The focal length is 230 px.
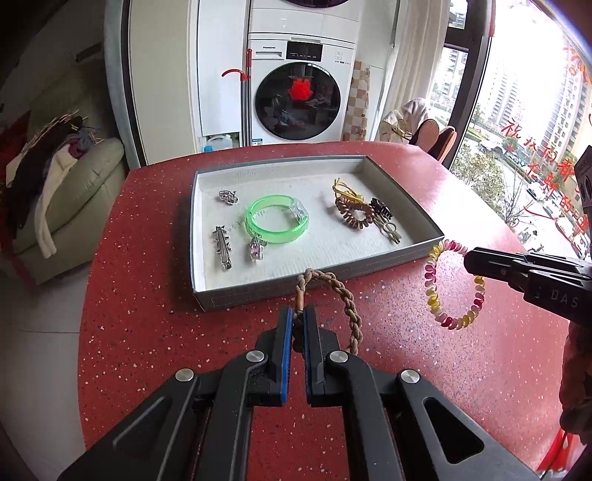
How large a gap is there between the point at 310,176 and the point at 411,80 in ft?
3.80

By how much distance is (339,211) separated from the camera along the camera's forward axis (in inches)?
12.07

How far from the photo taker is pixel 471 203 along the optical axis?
1.282 ft

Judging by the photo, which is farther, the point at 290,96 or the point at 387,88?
the point at 387,88

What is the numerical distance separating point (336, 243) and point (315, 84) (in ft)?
3.91

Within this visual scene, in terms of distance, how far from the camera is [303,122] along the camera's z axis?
3.901 feet

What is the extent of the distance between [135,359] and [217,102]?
4.223 feet

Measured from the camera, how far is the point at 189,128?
806 millimetres

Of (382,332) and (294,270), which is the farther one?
(294,270)

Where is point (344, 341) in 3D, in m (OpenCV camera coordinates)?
(0.042, 0.080, 0.193)

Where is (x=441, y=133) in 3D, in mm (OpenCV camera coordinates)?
(689, -575, 834)

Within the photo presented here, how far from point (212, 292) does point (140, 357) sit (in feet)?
0.34

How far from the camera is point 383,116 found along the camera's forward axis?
3.606ft

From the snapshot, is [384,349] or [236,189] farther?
[236,189]

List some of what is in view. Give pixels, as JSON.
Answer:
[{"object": "braided cord bracelet", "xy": [344, 300]}]

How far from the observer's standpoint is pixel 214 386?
0.213ft

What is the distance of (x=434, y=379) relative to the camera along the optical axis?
16.6 cm

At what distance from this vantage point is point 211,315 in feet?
0.65
